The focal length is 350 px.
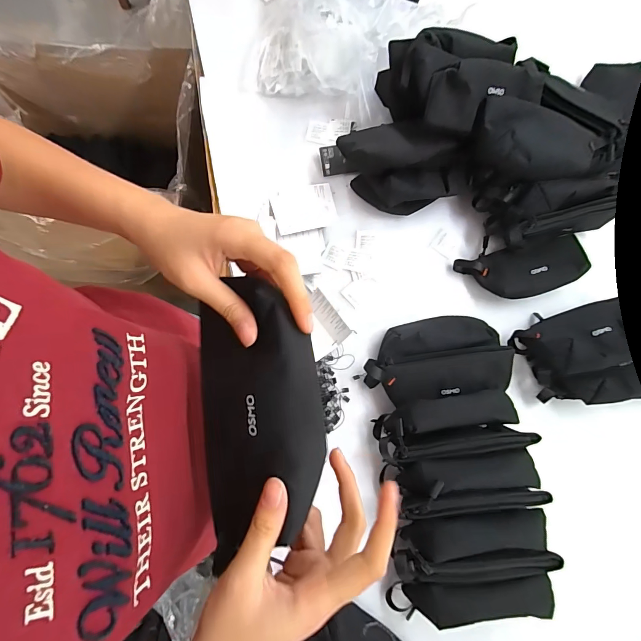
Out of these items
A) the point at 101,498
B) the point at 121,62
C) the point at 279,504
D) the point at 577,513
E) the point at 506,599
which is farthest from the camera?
the point at 121,62

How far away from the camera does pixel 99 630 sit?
17.0cm

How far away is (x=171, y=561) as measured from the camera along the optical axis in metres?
0.24

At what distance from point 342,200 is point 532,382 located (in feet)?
1.46

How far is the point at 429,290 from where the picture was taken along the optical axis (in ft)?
2.00

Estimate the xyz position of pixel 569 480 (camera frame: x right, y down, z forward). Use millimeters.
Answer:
(456, 292, 644)

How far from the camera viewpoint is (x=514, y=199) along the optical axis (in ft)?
1.84

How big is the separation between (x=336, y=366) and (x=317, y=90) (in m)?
0.51

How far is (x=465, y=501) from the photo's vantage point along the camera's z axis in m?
0.46

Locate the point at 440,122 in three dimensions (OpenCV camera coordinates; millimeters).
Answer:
(179, -296, 526)

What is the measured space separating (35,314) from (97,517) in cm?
10.8

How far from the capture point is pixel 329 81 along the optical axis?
0.62m

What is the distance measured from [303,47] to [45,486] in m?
0.75

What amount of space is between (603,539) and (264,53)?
1.08m

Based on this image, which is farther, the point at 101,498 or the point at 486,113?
the point at 486,113

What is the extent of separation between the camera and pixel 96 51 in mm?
838

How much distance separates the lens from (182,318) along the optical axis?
402 millimetres

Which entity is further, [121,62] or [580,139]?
[121,62]

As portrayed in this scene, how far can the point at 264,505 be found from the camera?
213 millimetres

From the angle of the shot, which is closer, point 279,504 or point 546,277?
point 279,504

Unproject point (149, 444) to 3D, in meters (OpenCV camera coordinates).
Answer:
(-0.113, 0.082, 0.233)

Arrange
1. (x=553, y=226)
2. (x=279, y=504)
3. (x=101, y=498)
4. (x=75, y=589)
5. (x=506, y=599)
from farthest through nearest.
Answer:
(x=553, y=226)
(x=506, y=599)
(x=279, y=504)
(x=101, y=498)
(x=75, y=589)

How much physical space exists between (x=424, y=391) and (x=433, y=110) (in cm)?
41.7
